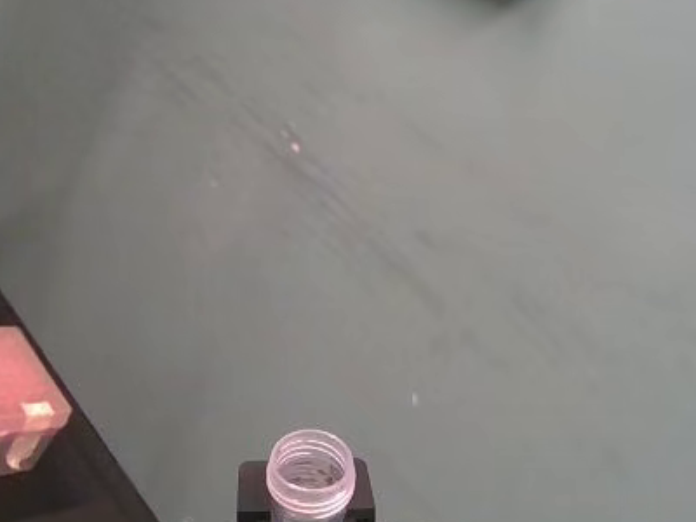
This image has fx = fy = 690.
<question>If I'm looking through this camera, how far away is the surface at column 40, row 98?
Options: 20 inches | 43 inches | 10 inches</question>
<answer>43 inches</answer>
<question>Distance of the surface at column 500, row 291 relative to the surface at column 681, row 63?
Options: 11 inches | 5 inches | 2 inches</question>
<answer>11 inches</answer>
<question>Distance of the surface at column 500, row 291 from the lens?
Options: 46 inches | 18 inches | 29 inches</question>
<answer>29 inches</answer>
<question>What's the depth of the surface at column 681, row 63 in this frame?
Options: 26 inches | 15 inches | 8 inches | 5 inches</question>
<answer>26 inches</answer>
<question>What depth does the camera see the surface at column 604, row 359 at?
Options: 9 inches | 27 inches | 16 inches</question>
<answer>27 inches</answer>
